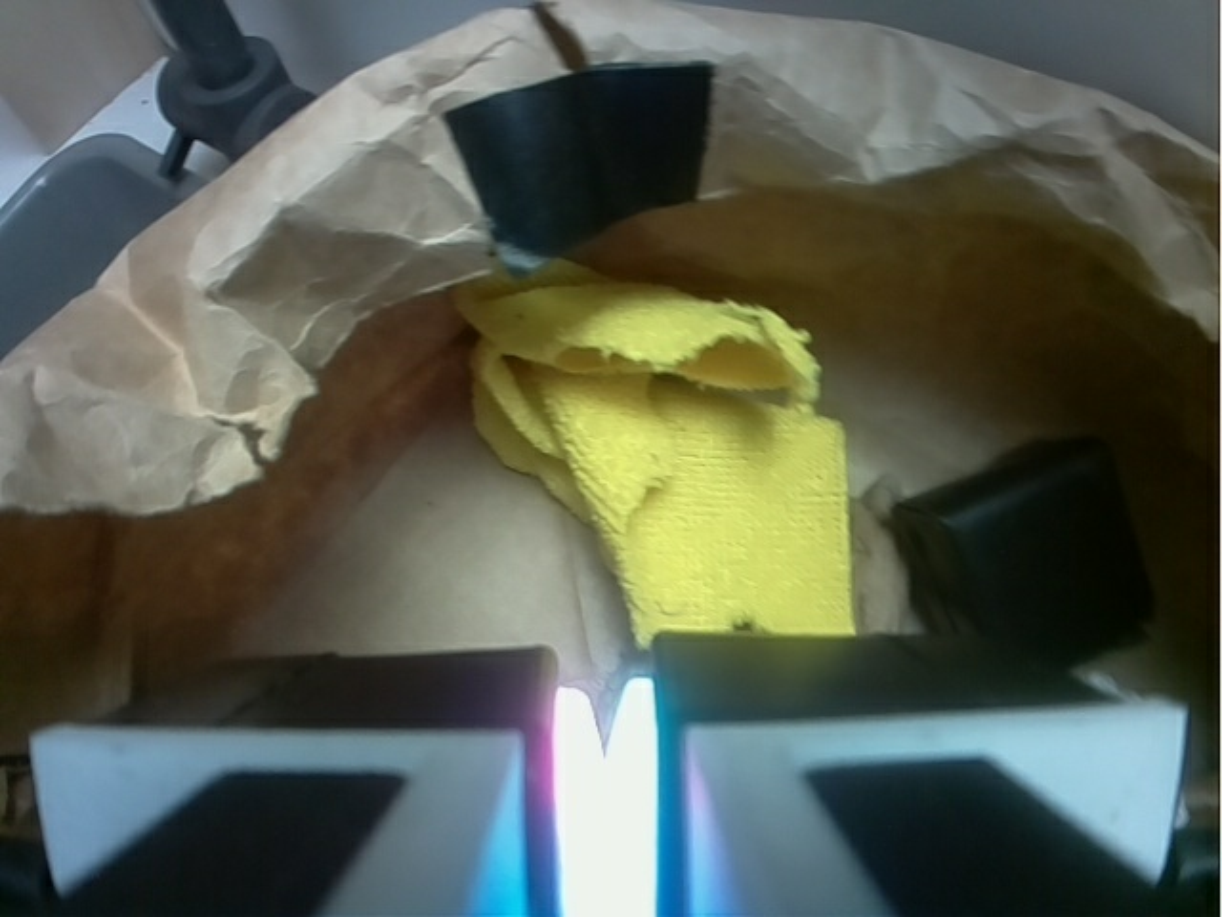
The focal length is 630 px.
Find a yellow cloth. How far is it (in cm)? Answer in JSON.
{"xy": [732, 505], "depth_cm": 13.4}
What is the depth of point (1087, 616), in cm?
12.2
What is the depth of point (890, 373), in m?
0.144
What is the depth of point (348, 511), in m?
0.157
